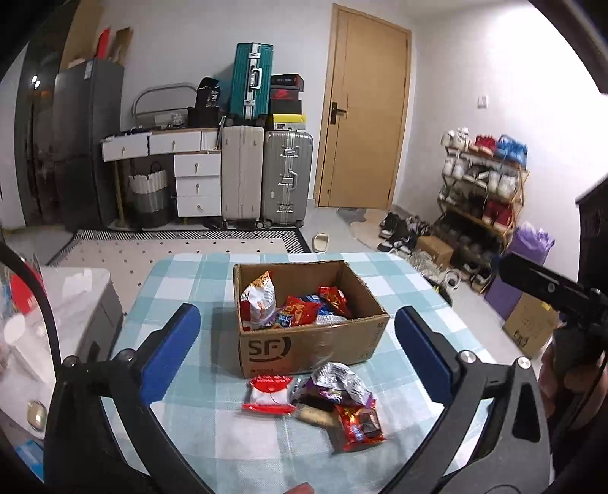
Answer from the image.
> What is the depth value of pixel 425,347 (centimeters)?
Roughly 7.7 centimeters
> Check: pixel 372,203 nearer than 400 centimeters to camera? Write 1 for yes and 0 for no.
1
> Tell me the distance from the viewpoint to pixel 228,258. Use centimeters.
Roughly 69.9 centimeters
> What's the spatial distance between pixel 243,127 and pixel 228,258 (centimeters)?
Roughly 140.3 centimeters
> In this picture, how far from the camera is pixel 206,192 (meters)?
Roughly 1.909 meters
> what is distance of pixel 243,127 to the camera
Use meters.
Roughly 1.692 meters
